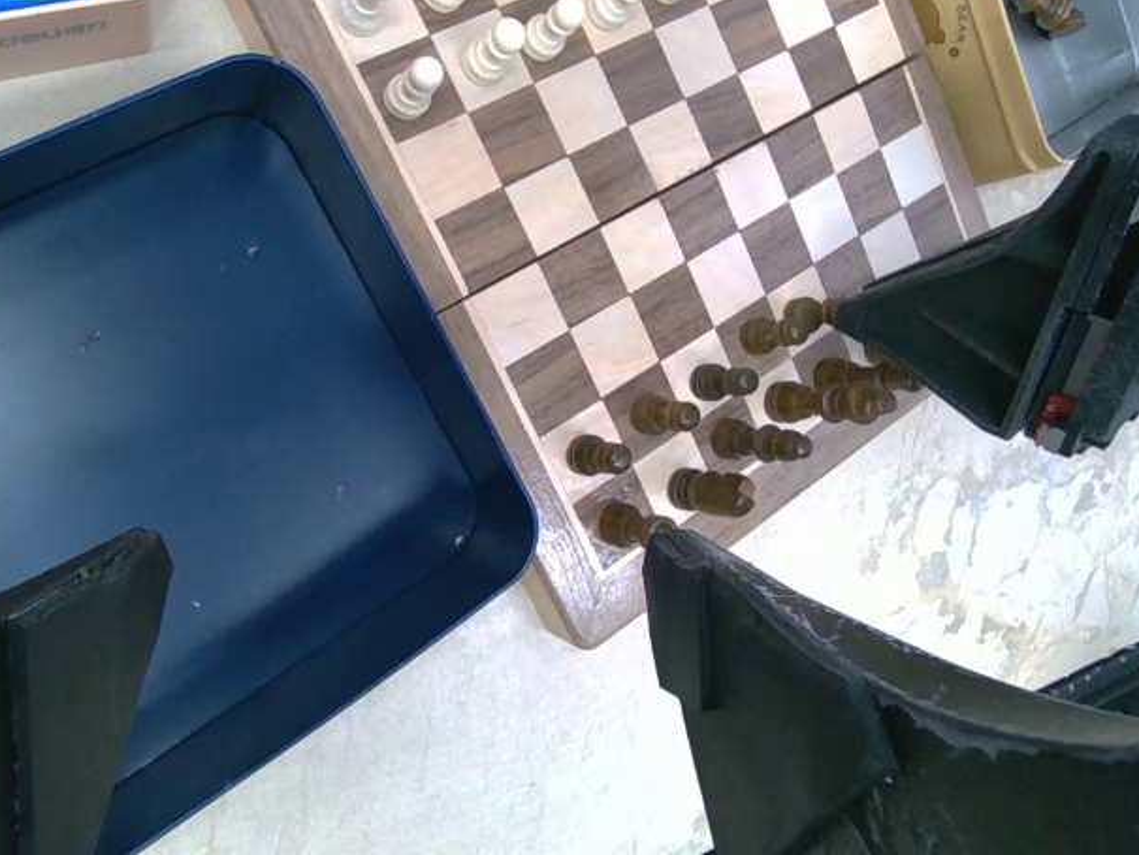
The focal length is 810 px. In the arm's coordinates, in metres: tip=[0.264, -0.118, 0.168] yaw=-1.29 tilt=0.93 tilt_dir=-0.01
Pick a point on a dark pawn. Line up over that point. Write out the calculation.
Dark pawn: at (597, 458)
Going straight down, the gripper lands at: (282, 498)
Error right in the picture ≈ 0.106 m
Error up in the picture ≈ 0.015 m
Picture right, in the arm's axes = (cos(yaw), sin(yaw)) = (cos(-1.29), sin(-1.29)) = (0.277, -0.961)
Picture up, in the arm's axes = (-sin(yaw), cos(yaw)) = (0.961, 0.277)
Move = error right · picture right + error up · picture up = 0.106 · (0.277, -0.961) + 0.015 · (0.961, 0.277) = (0.044, -0.098) m
Target = tip + move = (0.264, -0.118) + (0.044, -0.098) = (0.308, -0.216) m
Length of the move = √(0.044² + (-0.098)²) = 0.107 m
Lined up to begin with (within 0.02 m)? 0.107 ≥ 0.02, so no
